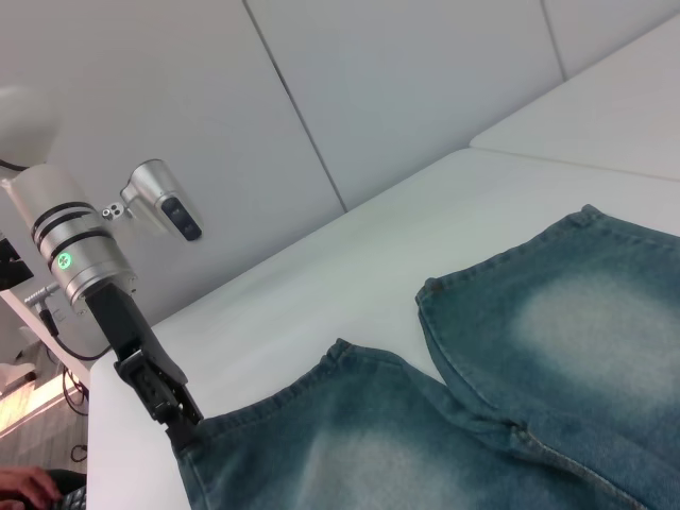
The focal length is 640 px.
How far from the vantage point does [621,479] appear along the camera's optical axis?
323mm

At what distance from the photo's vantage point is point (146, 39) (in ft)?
2.507

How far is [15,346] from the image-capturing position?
10.567ft

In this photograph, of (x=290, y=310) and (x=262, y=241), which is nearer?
(x=290, y=310)

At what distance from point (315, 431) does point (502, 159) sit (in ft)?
1.526

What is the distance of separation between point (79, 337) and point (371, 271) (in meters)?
0.423

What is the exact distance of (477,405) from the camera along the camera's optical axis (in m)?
0.426

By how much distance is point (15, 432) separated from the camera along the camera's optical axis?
2.574m

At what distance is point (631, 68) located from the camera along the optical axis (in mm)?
896

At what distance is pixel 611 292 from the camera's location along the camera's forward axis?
484 mm

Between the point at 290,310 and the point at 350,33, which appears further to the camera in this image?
the point at 350,33

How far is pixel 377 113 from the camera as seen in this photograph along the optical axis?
890 millimetres

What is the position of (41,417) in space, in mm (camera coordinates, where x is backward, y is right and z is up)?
(-2596, -1217, -641)

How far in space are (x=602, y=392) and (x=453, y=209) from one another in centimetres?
37.7

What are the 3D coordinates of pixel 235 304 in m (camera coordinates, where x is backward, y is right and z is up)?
(-0.794, -0.138, -0.059)

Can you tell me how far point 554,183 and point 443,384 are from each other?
1.025 ft

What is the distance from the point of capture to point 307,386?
555 mm

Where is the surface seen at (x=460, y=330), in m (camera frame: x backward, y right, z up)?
(-0.528, 0.093, -0.061)

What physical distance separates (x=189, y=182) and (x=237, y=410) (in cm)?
36.9

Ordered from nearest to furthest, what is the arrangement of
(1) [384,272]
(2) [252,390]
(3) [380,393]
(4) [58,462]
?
(3) [380,393] < (2) [252,390] < (1) [384,272] < (4) [58,462]

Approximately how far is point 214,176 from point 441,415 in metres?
0.509

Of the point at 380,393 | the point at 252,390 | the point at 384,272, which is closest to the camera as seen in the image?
the point at 380,393

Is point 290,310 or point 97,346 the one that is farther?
point 97,346
